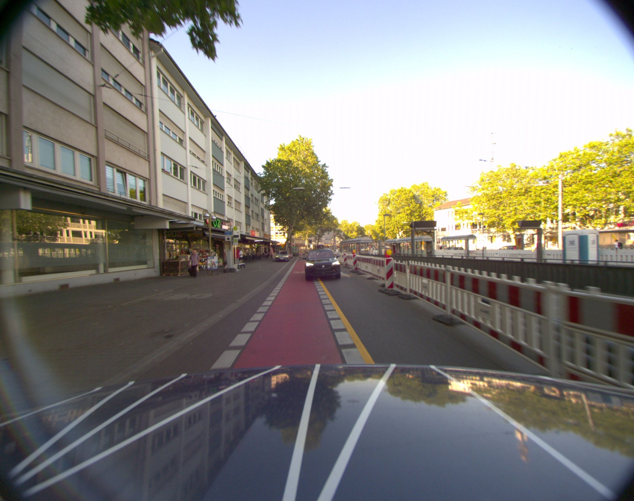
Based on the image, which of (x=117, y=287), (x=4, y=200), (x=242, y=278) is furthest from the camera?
(x=242, y=278)

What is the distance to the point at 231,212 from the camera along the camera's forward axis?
27759 millimetres

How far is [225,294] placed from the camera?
8894 mm

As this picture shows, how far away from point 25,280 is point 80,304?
10.2 ft

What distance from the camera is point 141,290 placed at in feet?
31.6

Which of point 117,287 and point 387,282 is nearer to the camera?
point 387,282

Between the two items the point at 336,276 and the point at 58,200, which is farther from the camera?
the point at 336,276

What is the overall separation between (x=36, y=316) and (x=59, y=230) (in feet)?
41.7

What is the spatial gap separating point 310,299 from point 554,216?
4734 centimetres

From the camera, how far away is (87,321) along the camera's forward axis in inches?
216

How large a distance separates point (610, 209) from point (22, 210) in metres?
65.6

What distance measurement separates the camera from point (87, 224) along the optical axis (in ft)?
38.1

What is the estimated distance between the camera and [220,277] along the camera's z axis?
1427 cm

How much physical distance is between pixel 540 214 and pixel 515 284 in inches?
1712

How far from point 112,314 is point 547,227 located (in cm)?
6393

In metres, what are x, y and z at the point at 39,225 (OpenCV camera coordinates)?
(-14.73, -1.44, 11.77)

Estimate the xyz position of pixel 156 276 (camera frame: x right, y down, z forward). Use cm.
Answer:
(-1022, 147, 1406)

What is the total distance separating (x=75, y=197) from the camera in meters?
7.25

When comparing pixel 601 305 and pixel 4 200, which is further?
pixel 4 200

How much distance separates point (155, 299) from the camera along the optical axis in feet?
25.8

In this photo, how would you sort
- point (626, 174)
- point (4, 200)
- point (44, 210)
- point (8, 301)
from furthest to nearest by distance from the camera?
point (626, 174) > point (44, 210) > point (8, 301) > point (4, 200)

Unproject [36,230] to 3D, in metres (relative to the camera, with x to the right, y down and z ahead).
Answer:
(-17.48, -1.42, 13.83)

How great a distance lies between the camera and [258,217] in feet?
141
